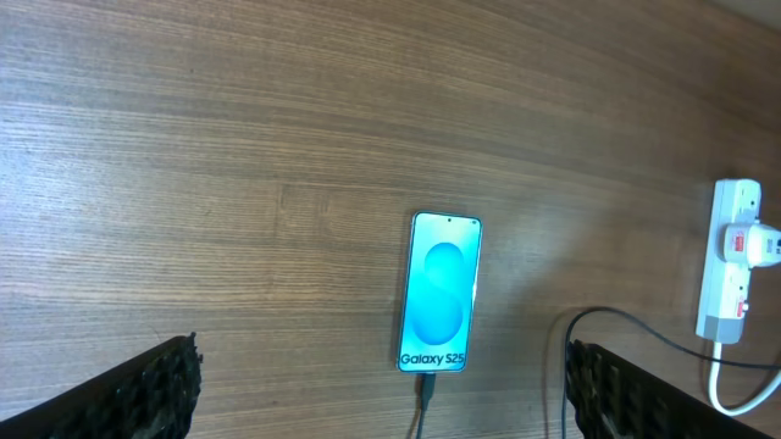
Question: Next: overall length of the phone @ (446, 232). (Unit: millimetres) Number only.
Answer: 145

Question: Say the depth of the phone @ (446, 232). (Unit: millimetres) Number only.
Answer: 364

